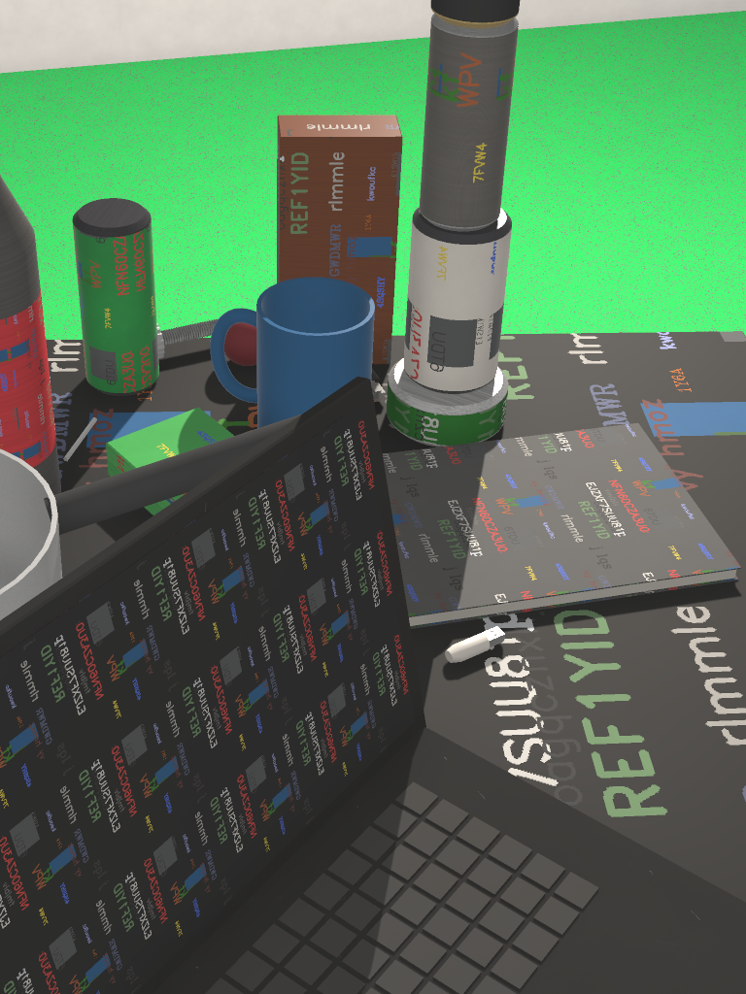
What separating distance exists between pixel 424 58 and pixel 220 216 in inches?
43.92

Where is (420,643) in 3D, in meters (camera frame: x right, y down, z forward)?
(0.028, 0.086, 0.895)

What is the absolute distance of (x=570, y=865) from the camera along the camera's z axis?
2.462 ft

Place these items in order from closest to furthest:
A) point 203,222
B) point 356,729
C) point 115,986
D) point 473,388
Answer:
1. point 115,986
2. point 356,729
3. point 473,388
4. point 203,222

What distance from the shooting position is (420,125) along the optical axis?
12.472 ft

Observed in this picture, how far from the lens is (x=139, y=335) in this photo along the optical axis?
3.498 feet

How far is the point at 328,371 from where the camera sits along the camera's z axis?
98.5 centimetres

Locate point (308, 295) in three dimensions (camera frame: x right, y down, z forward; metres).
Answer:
(-0.044, -0.137, 1.034)

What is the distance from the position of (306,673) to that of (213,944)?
0.132m

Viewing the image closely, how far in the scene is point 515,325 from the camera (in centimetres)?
302.2

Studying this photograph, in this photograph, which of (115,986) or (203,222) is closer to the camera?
(115,986)

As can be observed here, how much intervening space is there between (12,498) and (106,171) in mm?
2771

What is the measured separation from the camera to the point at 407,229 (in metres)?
3.340

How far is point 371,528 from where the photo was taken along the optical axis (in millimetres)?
748

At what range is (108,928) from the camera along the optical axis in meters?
0.649

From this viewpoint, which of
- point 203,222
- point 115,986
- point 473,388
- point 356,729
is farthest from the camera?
point 203,222

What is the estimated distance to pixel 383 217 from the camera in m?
1.069

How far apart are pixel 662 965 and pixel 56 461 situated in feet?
1.636

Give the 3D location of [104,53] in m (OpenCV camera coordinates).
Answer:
(-0.714, -1.179, 4.030)

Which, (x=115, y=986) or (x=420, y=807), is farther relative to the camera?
(x=420, y=807)

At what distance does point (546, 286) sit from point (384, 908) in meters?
2.537

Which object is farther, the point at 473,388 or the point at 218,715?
the point at 473,388

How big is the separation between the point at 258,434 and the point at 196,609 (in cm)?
21.7
